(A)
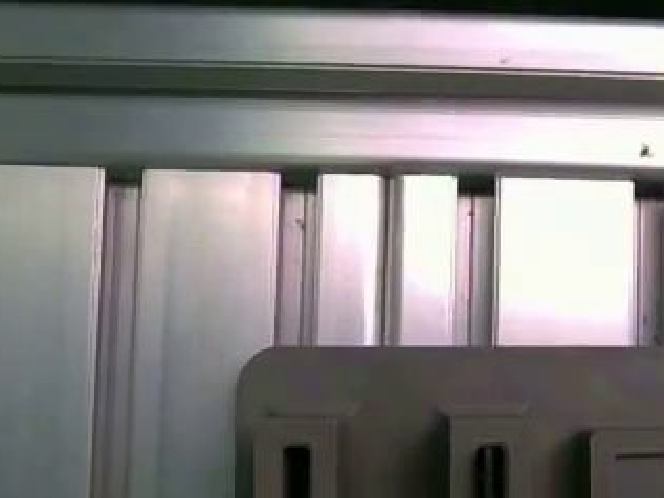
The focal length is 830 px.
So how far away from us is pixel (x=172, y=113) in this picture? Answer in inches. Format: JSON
{"estimate_in": 7.7}
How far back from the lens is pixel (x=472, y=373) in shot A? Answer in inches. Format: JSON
{"estimate_in": 6.8}
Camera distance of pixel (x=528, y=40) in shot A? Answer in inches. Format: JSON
{"estimate_in": 7.4}
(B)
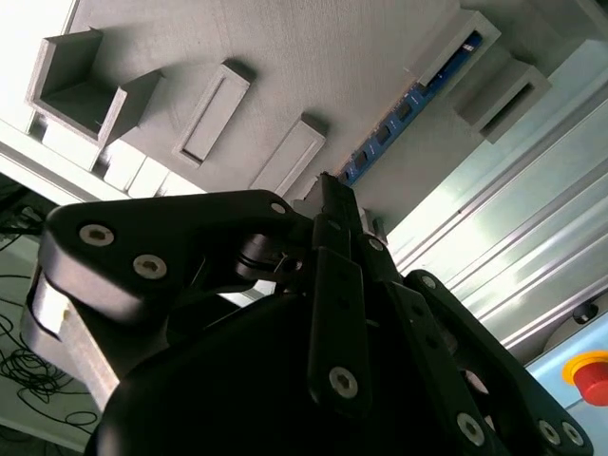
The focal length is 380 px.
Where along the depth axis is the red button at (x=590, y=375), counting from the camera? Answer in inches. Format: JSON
{"estimate_in": 9.6}
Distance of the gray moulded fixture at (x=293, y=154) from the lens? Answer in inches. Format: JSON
{"estimate_in": 8.1}
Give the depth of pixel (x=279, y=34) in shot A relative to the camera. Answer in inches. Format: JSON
{"estimate_in": 7.6}
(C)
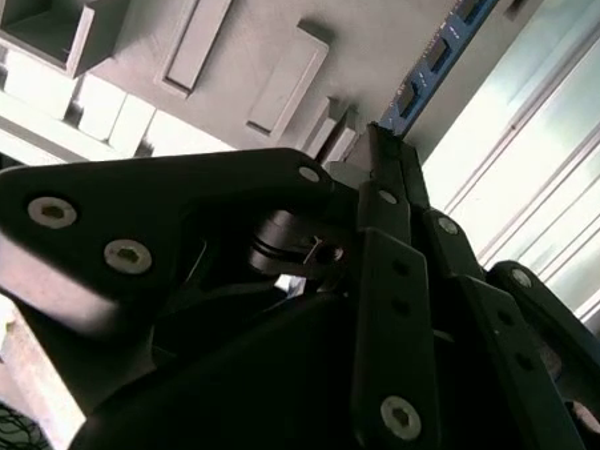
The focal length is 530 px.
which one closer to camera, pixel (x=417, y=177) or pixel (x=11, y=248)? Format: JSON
{"estimate": "pixel (x=11, y=248)"}
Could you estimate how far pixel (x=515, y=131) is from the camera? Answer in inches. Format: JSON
{"estimate_in": 10.2}
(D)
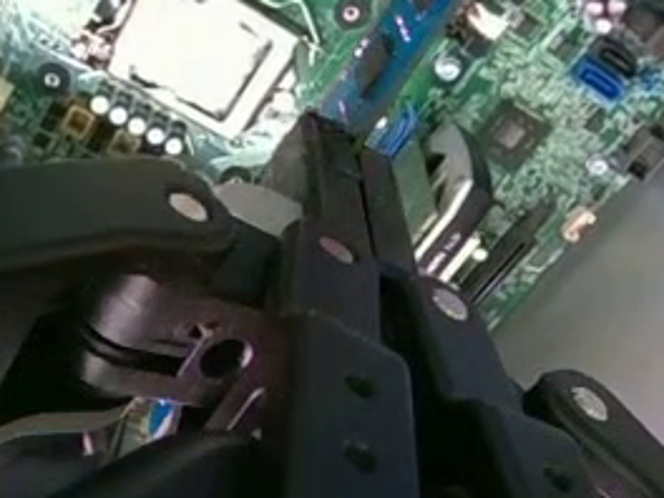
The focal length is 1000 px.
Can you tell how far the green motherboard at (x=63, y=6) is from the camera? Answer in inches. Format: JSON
{"estimate_in": 13.0}
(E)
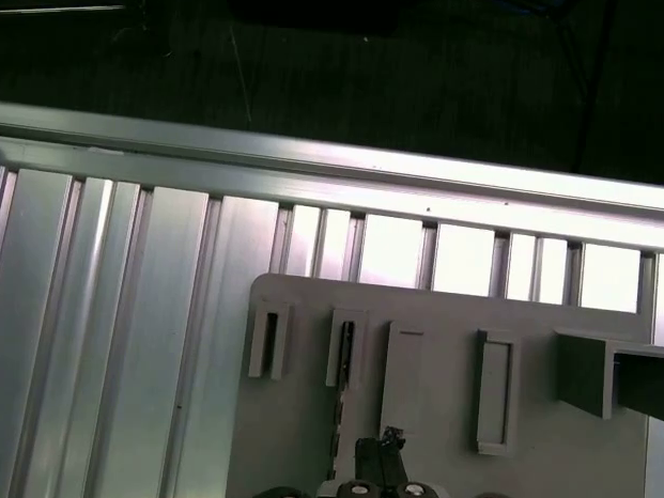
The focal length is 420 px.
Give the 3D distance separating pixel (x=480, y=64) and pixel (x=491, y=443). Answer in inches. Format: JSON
{"estimate_in": 43.8}
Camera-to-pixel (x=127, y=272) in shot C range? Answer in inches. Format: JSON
{"estimate_in": 2.8}
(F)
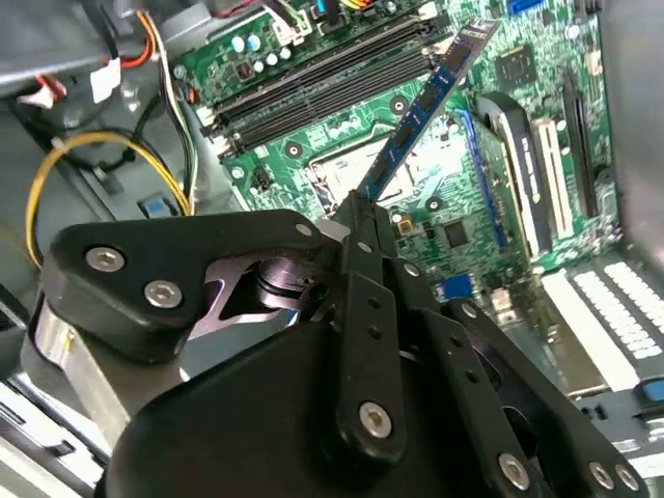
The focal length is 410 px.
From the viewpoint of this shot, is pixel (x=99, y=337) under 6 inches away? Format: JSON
{"estimate": true}
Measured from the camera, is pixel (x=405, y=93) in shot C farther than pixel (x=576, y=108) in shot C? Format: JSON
{"estimate": false}
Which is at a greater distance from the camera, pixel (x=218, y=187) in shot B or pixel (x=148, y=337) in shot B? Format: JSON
{"estimate": "pixel (x=218, y=187) in shot B"}
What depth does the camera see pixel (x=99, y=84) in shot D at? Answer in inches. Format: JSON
{"estimate_in": 13.6}
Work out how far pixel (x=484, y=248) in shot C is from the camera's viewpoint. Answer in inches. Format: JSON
{"estimate_in": 11.8}
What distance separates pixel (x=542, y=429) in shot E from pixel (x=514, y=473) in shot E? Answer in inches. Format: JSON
{"estimate_in": 1.0}
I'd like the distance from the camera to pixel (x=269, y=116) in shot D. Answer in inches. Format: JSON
{"estimate_in": 13.8}
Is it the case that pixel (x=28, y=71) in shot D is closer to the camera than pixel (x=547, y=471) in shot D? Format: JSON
{"estimate": false}
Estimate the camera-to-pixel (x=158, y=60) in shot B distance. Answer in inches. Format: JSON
{"estimate_in": 7.6}
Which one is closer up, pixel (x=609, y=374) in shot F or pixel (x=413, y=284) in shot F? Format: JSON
{"estimate": "pixel (x=413, y=284) in shot F"}
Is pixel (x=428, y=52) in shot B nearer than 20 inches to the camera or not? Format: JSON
{"estimate": true}
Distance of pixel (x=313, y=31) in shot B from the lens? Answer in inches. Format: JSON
{"estimate_in": 7.2}
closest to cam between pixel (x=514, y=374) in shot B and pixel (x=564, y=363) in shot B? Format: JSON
{"estimate": "pixel (x=514, y=374) in shot B"}
